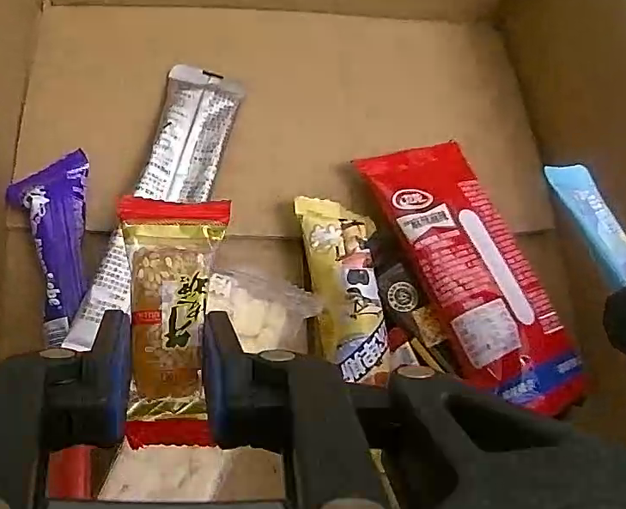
What's the range from the camera to the red packet near column 463, row 267?
1: 55.1 cm
2: 115.1 cm
3: 26.3 cm
Answer: 3
Report the depth value at the yellow packet near column 345, row 284.
1: 48.4 cm
2: 25.3 cm
Answer: 2
Of the two, pixel column 372, row 9 and the purple bar near column 53, row 245, which one is farther back?
1: pixel column 372, row 9
2: the purple bar near column 53, row 245
Answer: 1
Less than 40 cm from the camera: is that where the silver stick pack near column 197, row 134 is?
1: No
2: Yes
Answer: 2
how far away is pixel column 398, row 296 from the camera in this shot
1: 17.6 cm
2: 11.6 cm
3: 7.6 cm
4: 26.8 cm
Answer: 4
What is the distance between the camera and the gold-and-red snack bar near column 169, row 292?
1: 14.9 cm
2: 41.9 cm
3: 25.0 cm
4: 8.9 cm
Answer: 1
Judge whether pixel column 511, row 344 lies more than 10 cm away from the camera.
1: No
2: Yes
Answer: 2
